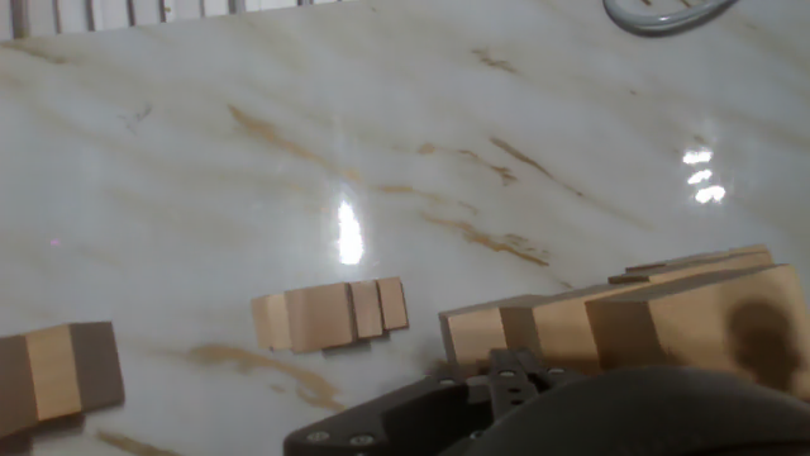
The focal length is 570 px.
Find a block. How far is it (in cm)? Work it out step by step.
Location: (367, 304)
Endpoints: (363, 282), (371, 337)
Size in pixels = √((371 - 363)² + (337 - 282)²) = 56 px
Actual size ≈ 3.0 cm
Depth = focal length · actual size / size in pixels = 570 · 3.0 / 56 = 30.5 cm
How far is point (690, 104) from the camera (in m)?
0.392
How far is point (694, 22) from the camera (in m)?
0.400
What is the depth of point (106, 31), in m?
0.372
